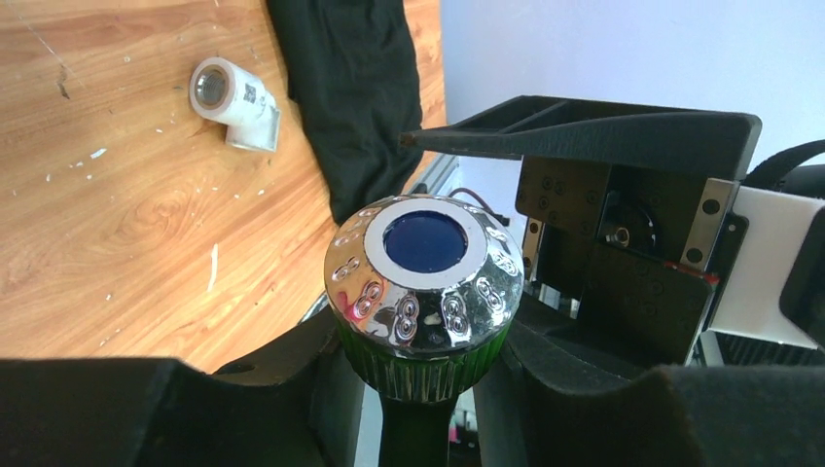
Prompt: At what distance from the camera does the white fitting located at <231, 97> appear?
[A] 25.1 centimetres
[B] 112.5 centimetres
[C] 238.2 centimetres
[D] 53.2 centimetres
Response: A

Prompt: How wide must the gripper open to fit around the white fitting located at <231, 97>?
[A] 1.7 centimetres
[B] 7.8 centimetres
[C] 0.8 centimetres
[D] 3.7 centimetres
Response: D

